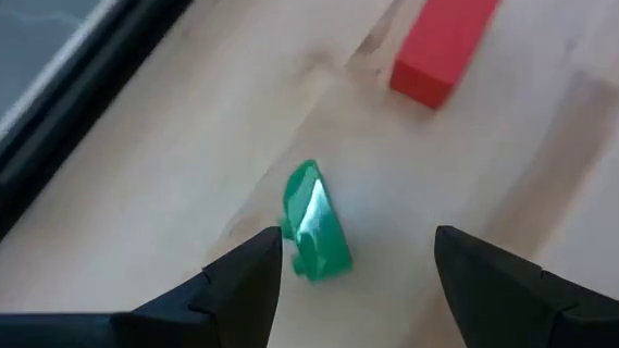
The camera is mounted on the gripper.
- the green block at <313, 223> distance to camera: 6 in
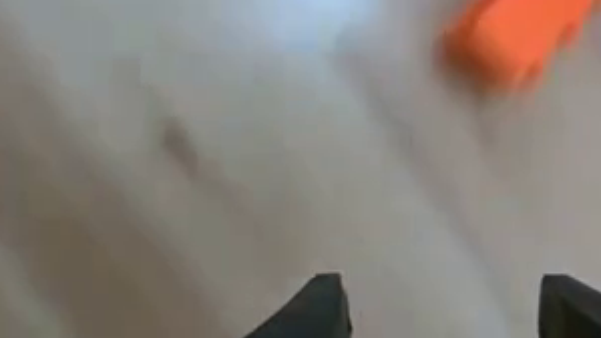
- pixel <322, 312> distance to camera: 4 in
